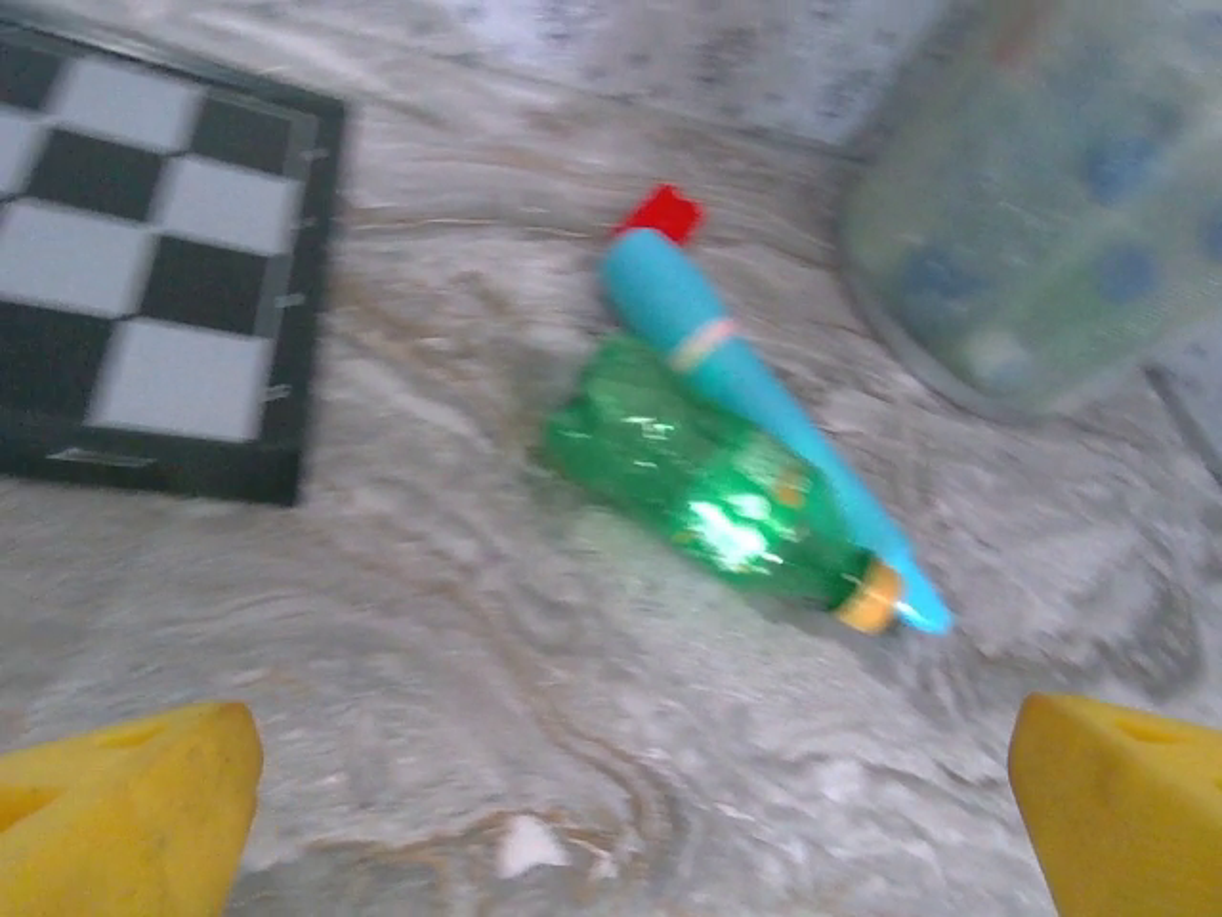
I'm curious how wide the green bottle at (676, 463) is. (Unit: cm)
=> Close to 5.5 centimeters.
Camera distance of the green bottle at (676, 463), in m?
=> Somewhere near 0.283 meters.
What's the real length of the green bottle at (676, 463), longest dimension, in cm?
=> I'd guess 15.7 centimeters.
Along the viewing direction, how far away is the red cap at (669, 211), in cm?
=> Somewhere near 41.3 centimeters.
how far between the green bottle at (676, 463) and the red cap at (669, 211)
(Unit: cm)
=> Straight line: 19.0 centimeters.
